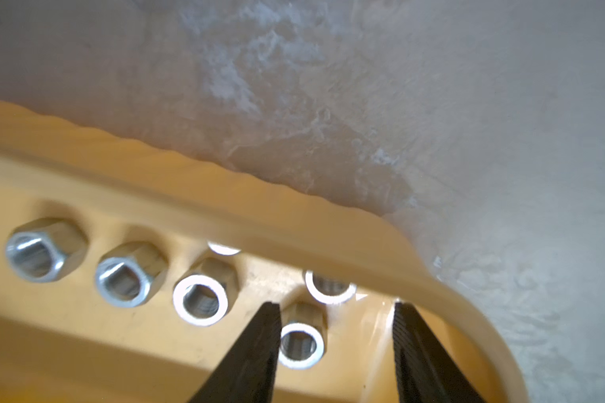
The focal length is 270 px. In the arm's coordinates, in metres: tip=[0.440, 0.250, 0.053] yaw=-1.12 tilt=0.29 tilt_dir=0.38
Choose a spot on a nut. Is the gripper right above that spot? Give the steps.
Nut: at (45, 251)
Going straight down, the gripper lands at: (338, 283)
Error right in the image: about -0.135 m
Error up in the image: about 0.010 m
Image right, in the arm's axes = (cos(yaw), sin(yaw)) = (cos(-1.12), sin(-1.12)) = (0.436, -0.900)
Image up, in the arm's axes = (-sin(yaw), cos(yaw)) = (0.900, 0.436)
Move = error right * image right + error up * image up = -0.135 * (0.436, -0.900) + 0.010 * (0.900, 0.436) = (-0.050, 0.126) m
New position = tip + move = (0.440, 0.250) + (-0.050, 0.126) = (0.390, 0.376) m
Length of the move = sqrt((-0.050)^2 + 0.126^2) = 0.136 m
Lined up (within 0.02 m)? 0.136 >= 0.02, so no
